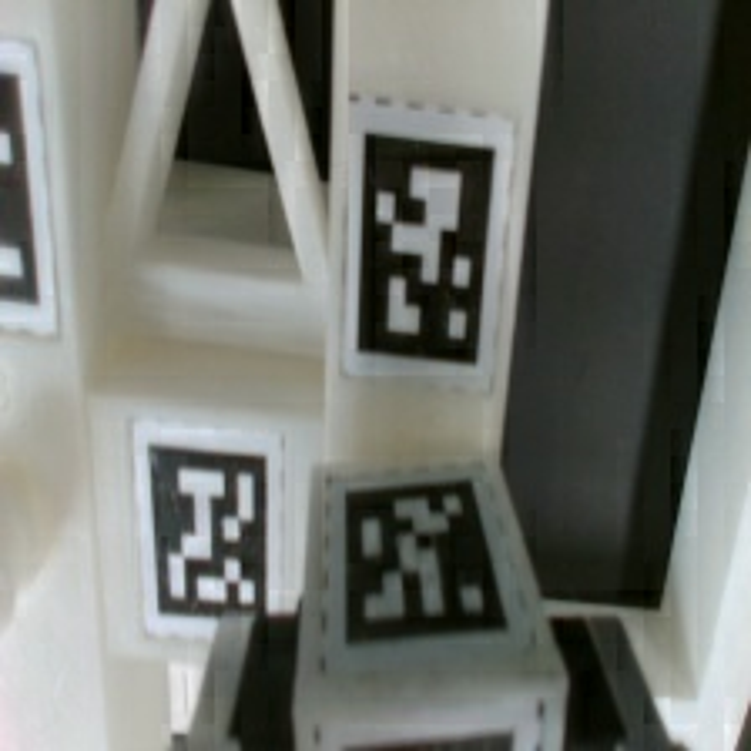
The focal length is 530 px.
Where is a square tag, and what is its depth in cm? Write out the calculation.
Position in the image: (427, 189)
Edge pixels: (348, 237), (502, 250)
Size in the image = √((502 - 348)² + (250 - 237)²) = 155 px
Physical size ≈ 2.8 cm
Distance from the camera = focal length × physical size / size in the image = 530 × 2.8 / 155 = 9.6 cm
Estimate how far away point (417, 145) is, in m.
0.092
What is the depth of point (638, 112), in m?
0.176
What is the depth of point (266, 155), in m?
0.178
